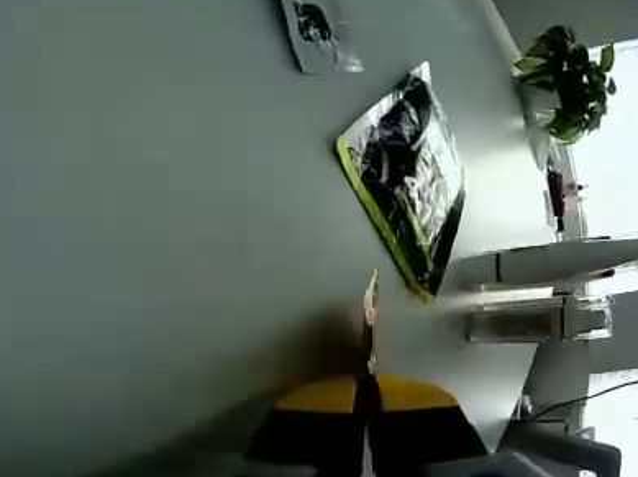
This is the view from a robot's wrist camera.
(1) How much farther away does pixel (619, 113) sit than pixel (450, 333)? (Unit: cm) Answer in a sentence.
Solution: With pixel (450, 333) set to zero depth, pixel (619, 113) sits at 137.3 cm.
(2) In terms of distance from the camera, does pixel (223, 361) exceed pixel (401, 169)?
Solution: no
(3) From where this photo was taken, how far away is pixel (169, 400)? (Unit: cm) Answer in a sentence.
Solution: Seen from the camera, pixel (169, 400) lies at a depth of 9.0 cm.
(4) Estimate depth: pixel (107, 79). (Unit: cm) Answer in a sentence.
Solution: The distance between the lens and pixel (107, 79) is 8.3 cm.
